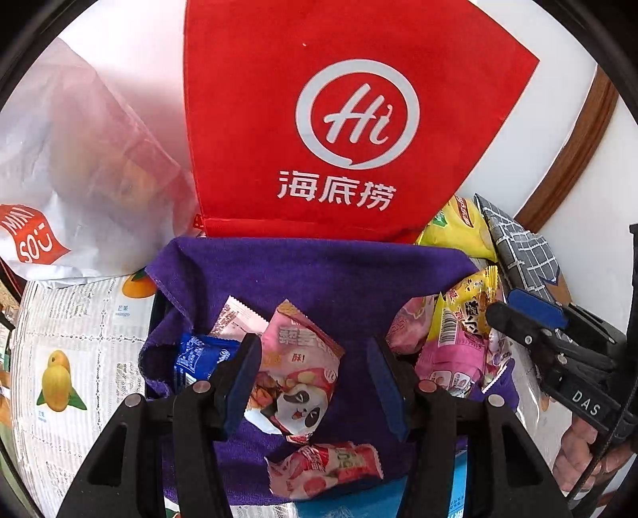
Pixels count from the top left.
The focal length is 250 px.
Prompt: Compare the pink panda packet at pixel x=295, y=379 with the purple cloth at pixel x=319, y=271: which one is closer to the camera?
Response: The pink panda packet is closer.

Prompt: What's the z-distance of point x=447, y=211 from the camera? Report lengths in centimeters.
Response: 28.2 centimeters from the camera.

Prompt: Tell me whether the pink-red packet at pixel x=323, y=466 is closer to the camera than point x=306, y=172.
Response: yep

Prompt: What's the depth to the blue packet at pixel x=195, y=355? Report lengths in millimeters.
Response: Roughly 149 millimeters from the viewpoint.

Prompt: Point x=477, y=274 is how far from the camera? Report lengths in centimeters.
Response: I'd say 19.6 centimeters.

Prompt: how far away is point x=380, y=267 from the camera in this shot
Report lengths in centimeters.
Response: Roughly 25.2 centimeters.

